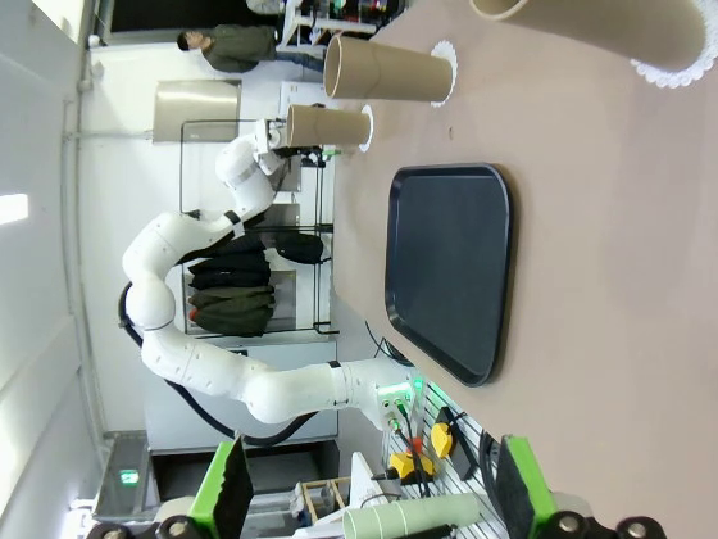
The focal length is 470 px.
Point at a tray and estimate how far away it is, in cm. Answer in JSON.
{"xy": [451, 211], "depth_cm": 58.5}
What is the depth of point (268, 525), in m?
3.499
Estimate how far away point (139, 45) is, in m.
3.427
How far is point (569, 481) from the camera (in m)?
0.394
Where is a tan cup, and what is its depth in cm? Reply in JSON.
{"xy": [363, 69], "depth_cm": 50.4}
